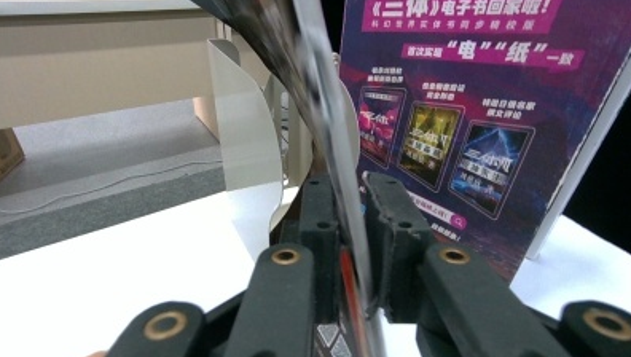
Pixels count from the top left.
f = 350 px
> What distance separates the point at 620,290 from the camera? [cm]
About 28.9 cm
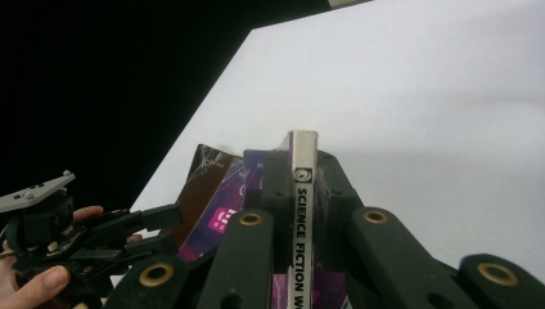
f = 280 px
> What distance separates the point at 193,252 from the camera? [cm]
About 29.9 cm
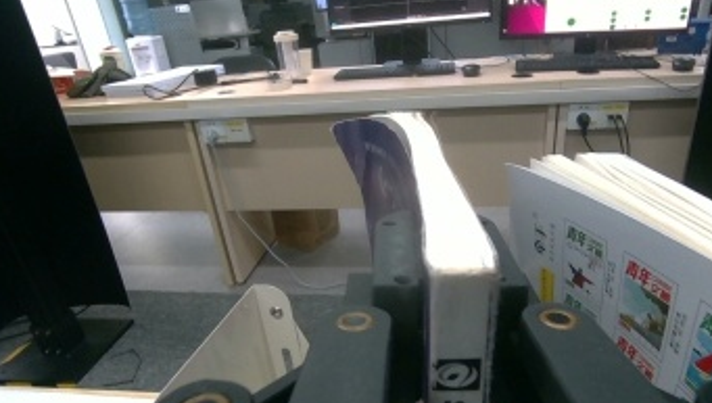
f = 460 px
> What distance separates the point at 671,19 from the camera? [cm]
About 142.2 cm
